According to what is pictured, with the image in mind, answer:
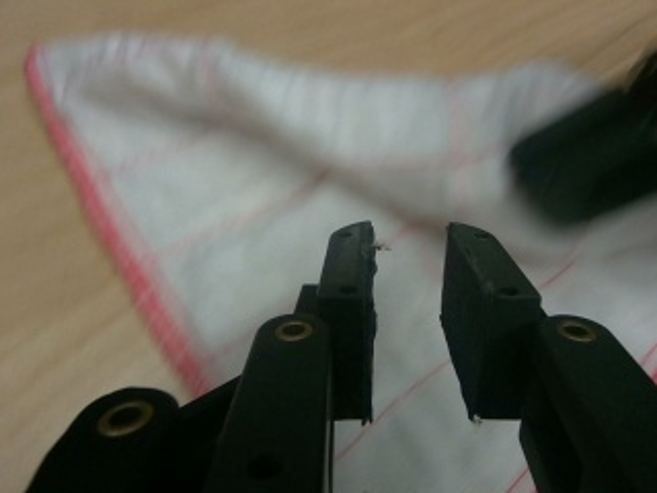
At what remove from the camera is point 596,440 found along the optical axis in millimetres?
47

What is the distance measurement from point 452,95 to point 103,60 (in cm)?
17.1

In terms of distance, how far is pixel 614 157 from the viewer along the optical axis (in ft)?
0.366

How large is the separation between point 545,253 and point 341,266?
4.29 inches

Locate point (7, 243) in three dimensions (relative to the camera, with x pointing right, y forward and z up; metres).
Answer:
(-0.118, 0.175, 0.001)

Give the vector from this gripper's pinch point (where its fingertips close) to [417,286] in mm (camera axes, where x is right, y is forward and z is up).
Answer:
(12, 44, -7)

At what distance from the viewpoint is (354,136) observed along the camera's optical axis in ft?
0.637

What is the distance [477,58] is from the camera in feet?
0.717

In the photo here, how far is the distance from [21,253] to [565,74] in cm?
24.8

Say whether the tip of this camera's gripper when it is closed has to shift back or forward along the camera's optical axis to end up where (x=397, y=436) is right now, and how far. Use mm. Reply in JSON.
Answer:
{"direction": "forward", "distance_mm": 20}

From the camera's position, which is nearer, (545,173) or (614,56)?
(545,173)

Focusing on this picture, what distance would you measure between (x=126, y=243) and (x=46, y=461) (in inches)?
5.04

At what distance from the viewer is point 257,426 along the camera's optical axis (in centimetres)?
5.3

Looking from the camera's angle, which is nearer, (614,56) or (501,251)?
(501,251)

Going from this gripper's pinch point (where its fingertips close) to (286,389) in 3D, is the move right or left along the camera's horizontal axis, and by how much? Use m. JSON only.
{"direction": "left", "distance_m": 0.025}

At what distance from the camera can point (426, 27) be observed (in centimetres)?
23.2

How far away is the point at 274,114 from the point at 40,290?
0.114 m

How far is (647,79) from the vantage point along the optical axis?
11.2 cm

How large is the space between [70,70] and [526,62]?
223 mm

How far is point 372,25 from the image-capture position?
0.235 m

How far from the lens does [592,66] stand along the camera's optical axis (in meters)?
0.212

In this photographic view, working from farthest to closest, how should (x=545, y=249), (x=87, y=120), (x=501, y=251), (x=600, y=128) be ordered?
(x=87, y=120) > (x=545, y=249) > (x=600, y=128) > (x=501, y=251)

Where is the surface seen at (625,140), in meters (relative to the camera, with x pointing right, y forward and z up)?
(0.078, 0.110, 0.028)

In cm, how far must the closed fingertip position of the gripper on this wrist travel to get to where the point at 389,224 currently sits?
6.0

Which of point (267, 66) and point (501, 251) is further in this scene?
point (267, 66)

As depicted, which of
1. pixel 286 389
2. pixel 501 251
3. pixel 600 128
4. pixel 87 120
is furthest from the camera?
pixel 87 120

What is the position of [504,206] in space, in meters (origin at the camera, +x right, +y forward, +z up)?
(0.070, 0.172, 0.016)
